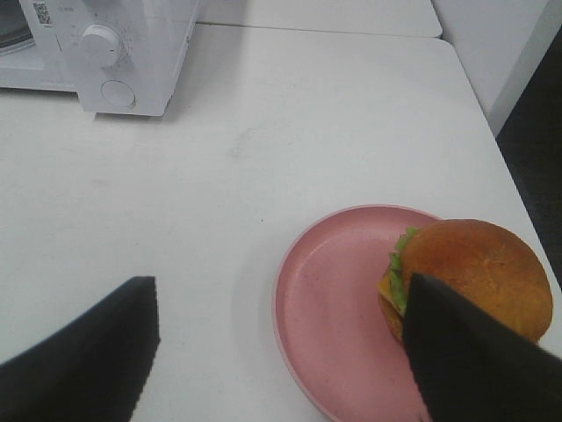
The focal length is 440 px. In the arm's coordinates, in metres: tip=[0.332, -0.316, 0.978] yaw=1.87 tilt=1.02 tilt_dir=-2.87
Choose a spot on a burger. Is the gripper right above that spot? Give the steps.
Burger: at (470, 276)
Where the gripper would land: below the picture
Error right in the picture ≈ 0.124 m
Error up in the picture ≈ 0.074 m
Picture right, in the arm's axes = (cos(yaw), sin(yaw)) = (cos(1.87), sin(1.87)) = (-0.295, 0.956)
Picture up, in the arm's axes = (-sin(yaw), cos(yaw)) = (-0.956, -0.295)
Move = error right × picture right + error up × picture up = 0.124 × (-0.295, 0.956) + 0.074 × (-0.956, -0.295) = (-0.107, 0.097) m
Goal = tip + move = (0.332, -0.316) + (-0.107, 0.097) = (0.225, -0.219) m
Length of the move = √((-0.107)² + 0.097²) = 0.144 m
Lined up (within 0.02 m)? 0.144 ≥ 0.02, so no
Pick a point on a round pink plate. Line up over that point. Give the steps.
Round pink plate: at (329, 298)
Where the gripper would land: below the picture
Error right in the picture ≈ 0.058 m
Error up in the picture ≈ 0.110 m
Picture right, in the arm's axes = (cos(yaw), sin(yaw)) = (cos(1.87), sin(1.87)) = (-0.295, 0.956)
Picture up, in the arm's axes = (-sin(yaw), cos(yaw)) = (-0.956, -0.295)
Move = error right × picture right + error up × picture up = 0.058 × (-0.295, 0.956) + 0.110 × (-0.956, -0.295) = (-0.122, 0.023) m
Goal = tip + move = (0.332, -0.316) + (-0.122, 0.023) = (0.210, -0.293) m
Length of the move = √((-0.122)² + 0.023²) = 0.124 m
Lined up to begin with (within 0.02 m)? 0.124 ≥ 0.02, so no
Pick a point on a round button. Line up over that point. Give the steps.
Round button: at (118, 91)
Where the gripper would land: below the picture
Error right in the picture ≈ -0.163 m
Error up in the picture ≈ 0.339 m
Picture right, in the arm's axes = (cos(yaw), sin(yaw)) = (cos(1.87), sin(1.87)) = (-0.295, 0.956)
Picture up, in the arm's axes = (-sin(yaw), cos(yaw)) = (-0.956, -0.295)
Move = error right × picture right + error up × picture up = -0.163 × (-0.295, 0.956) + 0.339 × (-0.956, -0.295) = (-0.276, -0.256) m
Goal = tip + move = (0.332, -0.316) + (-0.276, -0.256) = (0.056, -0.572) m
Length of the move = √((-0.276)² + (-0.256)²) = 0.376 m
Lined up to begin with (within 0.02 m)? 0.376 ≥ 0.02, so no
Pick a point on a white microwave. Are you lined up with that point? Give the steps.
White microwave: at (132, 54)
Where the gripper would land: below the picture
Error right in the picture ≈ -0.139 m
Error up in the picture ≈ 0.341 m
Picture right, in the arm's axes = (cos(yaw), sin(yaw)) = (cos(1.87), sin(1.87)) = (-0.295, 0.956)
Picture up, in the arm's axes = (-sin(yaw), cos(yaw)) = (-0.956, -0.295)
Move = error right × picture right + error up × picture up = -0.139 × (-0.295, 0.956) + 0.341 × (-0.956, -0.295) = (-0.285, -0.233) m
Goal = tip + move = (0.332, -0.316) + (-0.285, -0.233) = (0.047, -0.549) m
Length of the move = √((-0.285)² + (-0.233)²) = 0.368 m
Lined up (within 0.02 m)? 0.368 ≥ 0.02, so no
